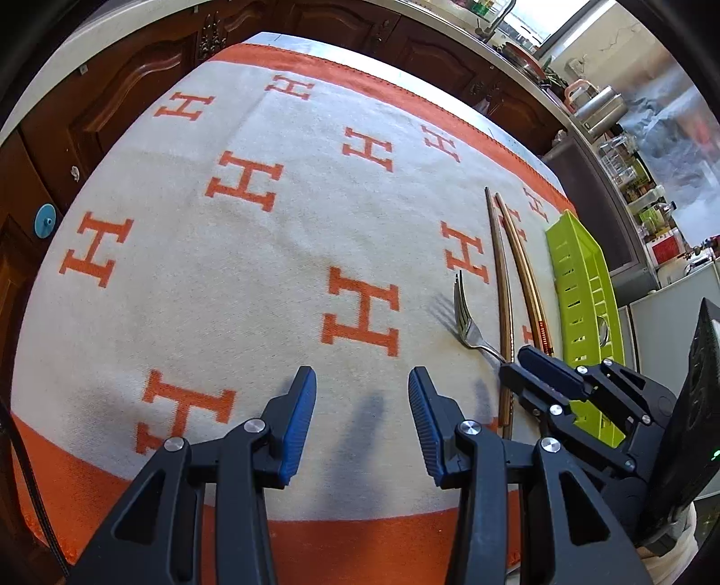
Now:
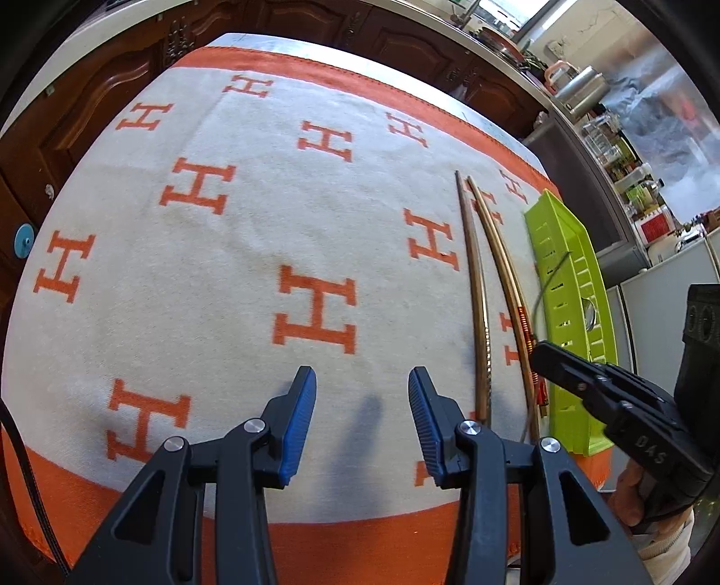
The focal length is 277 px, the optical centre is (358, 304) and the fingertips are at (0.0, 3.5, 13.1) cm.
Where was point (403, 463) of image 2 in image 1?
[416, 463]
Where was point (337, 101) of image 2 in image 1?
[376, 110]
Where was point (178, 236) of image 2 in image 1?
[225, 228]
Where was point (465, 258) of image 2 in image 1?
[494, 272]
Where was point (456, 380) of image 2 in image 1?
[482, 387]
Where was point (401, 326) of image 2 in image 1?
[438, 333]
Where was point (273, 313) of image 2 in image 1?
[322, 313]
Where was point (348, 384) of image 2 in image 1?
[390, 385]
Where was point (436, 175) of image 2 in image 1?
[467, 190]
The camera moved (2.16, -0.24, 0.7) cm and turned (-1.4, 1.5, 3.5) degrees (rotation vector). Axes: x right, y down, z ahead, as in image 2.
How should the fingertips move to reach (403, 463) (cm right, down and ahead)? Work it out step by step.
Same point in image 1: (416, 463)
Lens distortion: too large to triangulate
Depth ≈ 14.0 cm
Right of the camera ≈ 2.6 cm
Down from the camera ≈ 9.2 cm
From the fingertips = (right, down, depth) - fingertips = (2.6, 9.2, 14.0) - (0.0, 3.5, 13.1) = (2.6, 5.7, 0.9) cm
Between the fingers? no
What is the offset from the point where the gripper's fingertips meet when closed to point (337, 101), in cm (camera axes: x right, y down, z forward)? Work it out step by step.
Same point in image 1: (376, 110)
Lens distortion: too large to triangulate
Depth ≈ 23.1 cm
Right of the camera ≈ -2.1 cm
Down from the camera ≈ -21.3 cm
From the fingertips = (right, down, depth) - fingertips = (-2.1, -21.3, 23.1) - (0.0, 3.5, 13.1) = (-2.1, -24.8, 10.0) cm
Between the fingers? no
